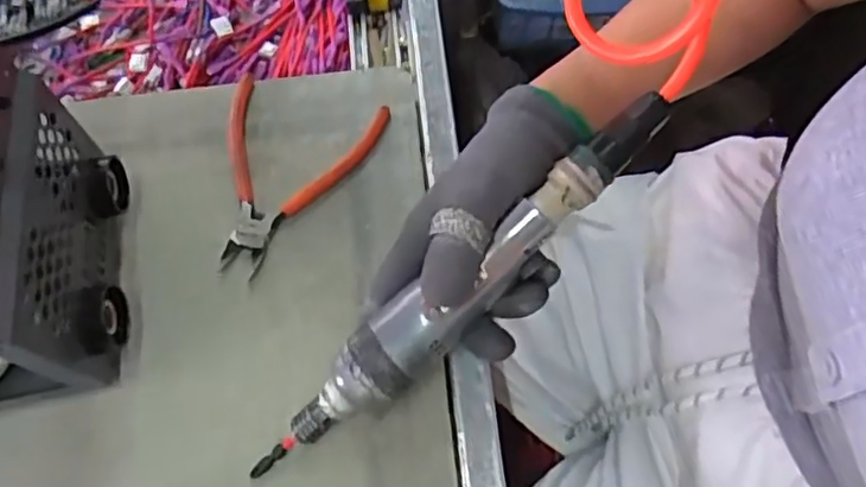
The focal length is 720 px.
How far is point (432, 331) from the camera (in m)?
0.37
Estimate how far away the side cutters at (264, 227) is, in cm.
48.1
